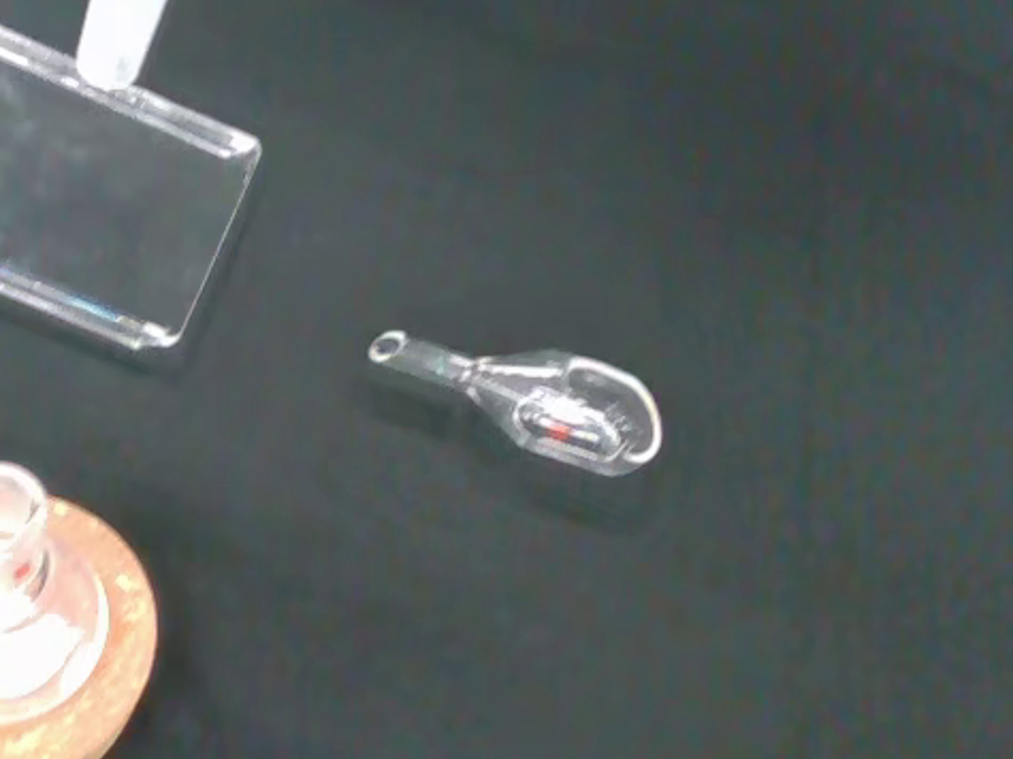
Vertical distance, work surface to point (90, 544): 29 millimeters
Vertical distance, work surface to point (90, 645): 31 millimeters
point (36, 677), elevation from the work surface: 32 millimeters
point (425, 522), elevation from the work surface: 0 millimeters
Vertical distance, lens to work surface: 373 millimeters
